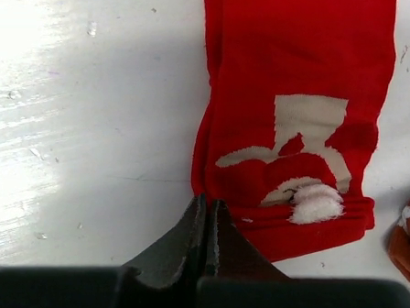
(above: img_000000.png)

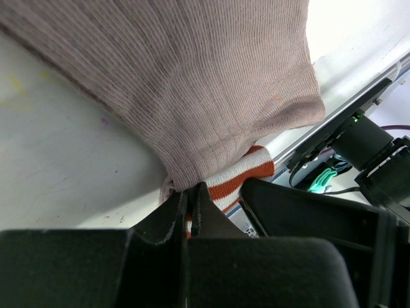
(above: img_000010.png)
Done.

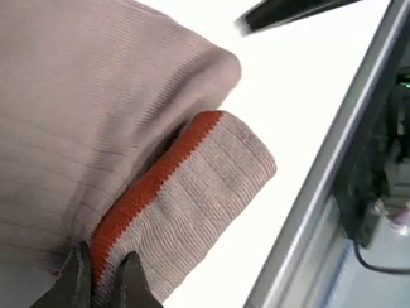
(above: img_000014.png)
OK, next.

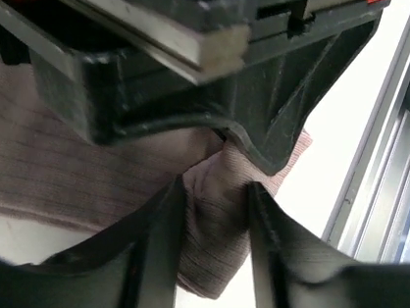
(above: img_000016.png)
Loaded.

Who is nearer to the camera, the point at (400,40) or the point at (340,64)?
The point at (340,64)
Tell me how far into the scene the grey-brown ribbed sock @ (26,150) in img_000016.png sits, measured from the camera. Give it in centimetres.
Roughly 13.9 centimeters
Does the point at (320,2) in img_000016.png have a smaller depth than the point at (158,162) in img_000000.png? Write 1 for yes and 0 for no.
1
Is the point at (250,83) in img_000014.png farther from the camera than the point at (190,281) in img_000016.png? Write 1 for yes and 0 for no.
1
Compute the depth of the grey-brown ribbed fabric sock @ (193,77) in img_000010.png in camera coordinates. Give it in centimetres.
Roughly 8.7 centimeters
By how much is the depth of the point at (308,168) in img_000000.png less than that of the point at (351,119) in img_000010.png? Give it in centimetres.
18.4 centimeters
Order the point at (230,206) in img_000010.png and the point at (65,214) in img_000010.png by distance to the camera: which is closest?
The point at (65,214) in img_000010.png
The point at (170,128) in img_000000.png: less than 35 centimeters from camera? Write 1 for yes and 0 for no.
1
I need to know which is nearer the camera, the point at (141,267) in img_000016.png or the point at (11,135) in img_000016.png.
The point at (141,267) in img_000016.png
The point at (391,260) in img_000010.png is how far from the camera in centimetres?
Roughly 12.9 centimeters
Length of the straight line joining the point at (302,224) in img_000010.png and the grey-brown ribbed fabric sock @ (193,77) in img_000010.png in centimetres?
Roughly 11.4 centimeters
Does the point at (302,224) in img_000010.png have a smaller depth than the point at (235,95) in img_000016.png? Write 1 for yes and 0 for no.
0
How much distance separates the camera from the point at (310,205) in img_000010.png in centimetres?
Roughly 15.5 centimeters
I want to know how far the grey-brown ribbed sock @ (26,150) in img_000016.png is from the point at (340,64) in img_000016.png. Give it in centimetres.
Roughly 11.4 centimeters
